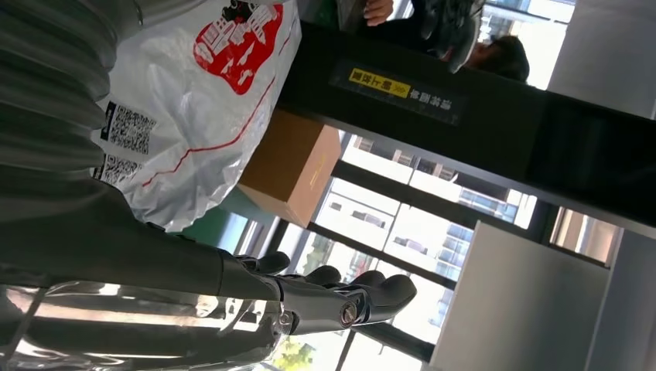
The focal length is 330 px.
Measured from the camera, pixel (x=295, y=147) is 21.1 inches away.
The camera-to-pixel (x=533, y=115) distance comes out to 17.1 inches.
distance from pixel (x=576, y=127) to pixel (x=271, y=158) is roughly 16.7 inches
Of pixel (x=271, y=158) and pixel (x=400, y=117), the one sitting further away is pixel (x=271, y=158).
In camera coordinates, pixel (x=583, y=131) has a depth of 16.5 inches.
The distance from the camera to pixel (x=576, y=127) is 16.6 inches.
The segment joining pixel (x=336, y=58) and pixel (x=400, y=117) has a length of 5.2 inches.
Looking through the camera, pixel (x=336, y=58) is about 19.3 inches away.
